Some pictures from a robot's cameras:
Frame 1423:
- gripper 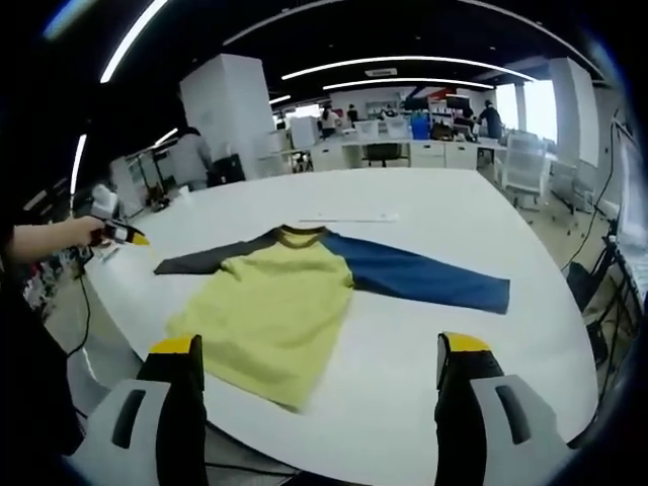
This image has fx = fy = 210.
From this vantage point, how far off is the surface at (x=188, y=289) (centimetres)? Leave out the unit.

46.3

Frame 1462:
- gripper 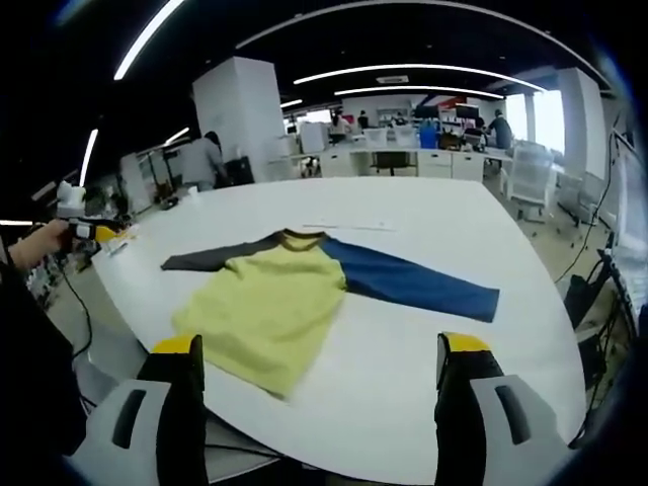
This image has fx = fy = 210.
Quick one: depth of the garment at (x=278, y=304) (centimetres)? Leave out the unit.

39.5

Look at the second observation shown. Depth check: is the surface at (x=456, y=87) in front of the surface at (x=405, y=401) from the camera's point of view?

No

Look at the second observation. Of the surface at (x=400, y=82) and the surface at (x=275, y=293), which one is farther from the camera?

surface at (x=400, y=82)

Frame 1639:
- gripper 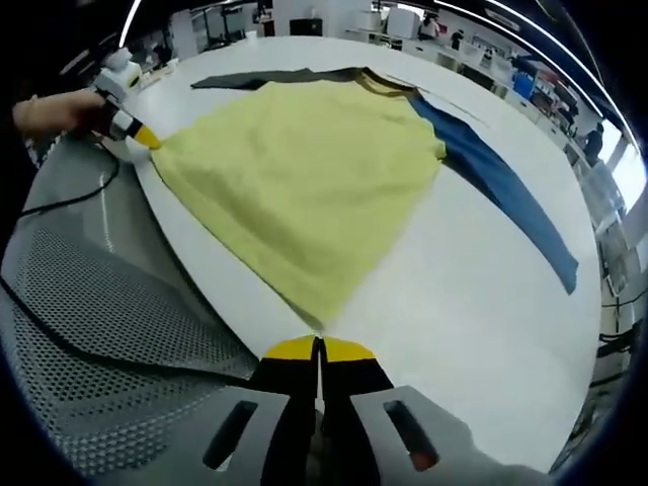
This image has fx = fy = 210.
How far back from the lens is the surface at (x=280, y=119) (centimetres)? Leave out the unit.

25.6

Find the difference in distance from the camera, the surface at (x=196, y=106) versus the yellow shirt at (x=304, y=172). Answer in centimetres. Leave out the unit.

12.4

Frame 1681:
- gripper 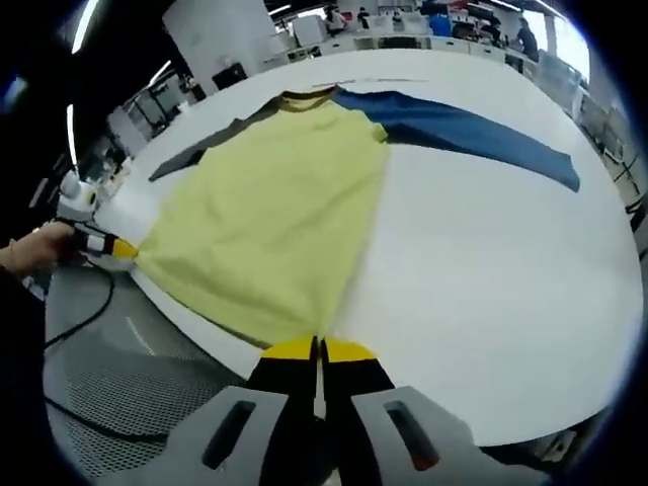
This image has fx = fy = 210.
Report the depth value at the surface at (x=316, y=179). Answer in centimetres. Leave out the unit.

21.7

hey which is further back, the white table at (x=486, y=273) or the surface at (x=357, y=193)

surface at (x=357, y=193)

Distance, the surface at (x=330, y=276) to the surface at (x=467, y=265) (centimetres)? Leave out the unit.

10.4

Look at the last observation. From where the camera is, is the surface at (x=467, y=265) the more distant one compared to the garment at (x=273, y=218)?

No

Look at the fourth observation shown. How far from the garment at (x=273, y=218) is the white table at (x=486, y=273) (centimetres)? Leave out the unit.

19.1

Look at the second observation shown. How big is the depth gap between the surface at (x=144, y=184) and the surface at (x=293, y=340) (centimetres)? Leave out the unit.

461.4

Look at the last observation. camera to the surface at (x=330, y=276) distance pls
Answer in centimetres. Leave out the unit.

15.6

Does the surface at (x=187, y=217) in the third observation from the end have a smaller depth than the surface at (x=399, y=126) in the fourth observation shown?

No

